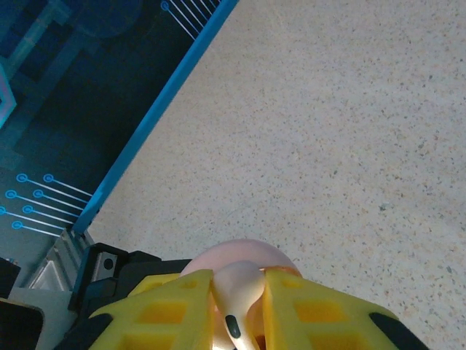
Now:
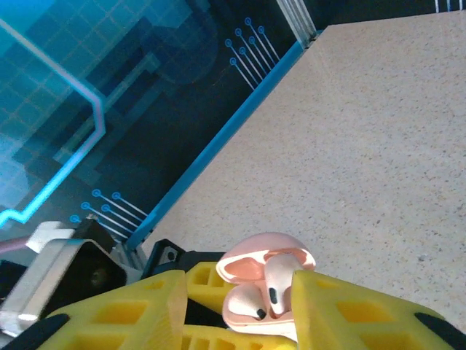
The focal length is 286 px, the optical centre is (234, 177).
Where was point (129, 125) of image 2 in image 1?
[47, 92]
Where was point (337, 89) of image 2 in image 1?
[283, 27]
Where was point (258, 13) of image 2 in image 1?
out of view
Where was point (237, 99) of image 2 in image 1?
[176, 52]
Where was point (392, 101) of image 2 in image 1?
[344, 34]
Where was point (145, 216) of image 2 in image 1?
[90, 197]
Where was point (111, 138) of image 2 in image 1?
[26, 111]
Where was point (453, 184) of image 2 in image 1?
[413, 120]
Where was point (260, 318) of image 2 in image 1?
moved
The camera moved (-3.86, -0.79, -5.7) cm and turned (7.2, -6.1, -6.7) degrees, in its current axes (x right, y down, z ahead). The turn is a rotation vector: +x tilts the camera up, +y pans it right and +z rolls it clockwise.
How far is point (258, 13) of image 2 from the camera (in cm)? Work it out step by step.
Match in image 1: out of view, so can't triangulate
Depth ~ 70.3 cm
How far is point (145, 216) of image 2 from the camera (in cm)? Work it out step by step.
Match in image 1: (90, 197)
Lens distortion: small
With the camera's turn undone = (90, 197) rotated by (-7.2, 6.1, 6.7) degrees = (121, 217)
Shift in x = 121 - 145 = -24 px
Pixels from centre = 121 - 234 = -113 px
Depth = (focal length * move right - pixels from centre * move ahead) / shift = (286 * (-3.86) - (-113) * (-5.7)) / (-24) = (-1103.96 - 644.1) / (-24) = -1748.06 / (-24) = 72.8 cm
